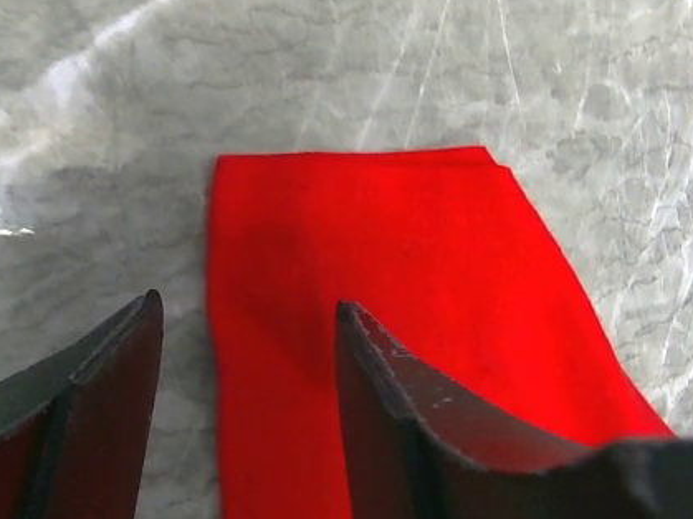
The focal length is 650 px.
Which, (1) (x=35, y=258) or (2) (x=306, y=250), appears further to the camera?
(2) (x=306, y=250)

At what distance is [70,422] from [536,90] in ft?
0.56

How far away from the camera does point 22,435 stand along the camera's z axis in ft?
0.23

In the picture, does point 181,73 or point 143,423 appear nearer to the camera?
point 143,423

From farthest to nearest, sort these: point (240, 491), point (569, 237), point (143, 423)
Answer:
1. point (569, 237)
2. point (240, 491)
3. point (143, 423)

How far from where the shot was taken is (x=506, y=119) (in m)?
0.20

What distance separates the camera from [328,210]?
177mm

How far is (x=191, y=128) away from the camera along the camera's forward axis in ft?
0.54

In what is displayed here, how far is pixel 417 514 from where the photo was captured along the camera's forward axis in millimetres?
66

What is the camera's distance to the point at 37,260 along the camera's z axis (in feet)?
0.49

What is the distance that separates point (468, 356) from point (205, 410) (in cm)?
7.8

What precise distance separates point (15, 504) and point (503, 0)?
186 millimetres

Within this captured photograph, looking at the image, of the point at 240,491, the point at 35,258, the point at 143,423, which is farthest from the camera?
the point at 240,491

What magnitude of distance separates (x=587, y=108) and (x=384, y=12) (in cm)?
7.5

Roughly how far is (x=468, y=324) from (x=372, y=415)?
0.11 metres

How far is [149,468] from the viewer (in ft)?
0.54

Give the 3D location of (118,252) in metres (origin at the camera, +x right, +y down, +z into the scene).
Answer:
(-0.058, -0.002, 0.158)

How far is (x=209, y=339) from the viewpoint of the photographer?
0.17 meters

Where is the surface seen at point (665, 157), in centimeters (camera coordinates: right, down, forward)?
(10.5, -3.4, 22.5)

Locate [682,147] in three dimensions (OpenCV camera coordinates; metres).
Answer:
(0.111, -0.037, 0.227)

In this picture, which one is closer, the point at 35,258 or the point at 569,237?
the point at 35,258

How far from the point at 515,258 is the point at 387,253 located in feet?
0.14

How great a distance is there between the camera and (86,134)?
0.502 feet
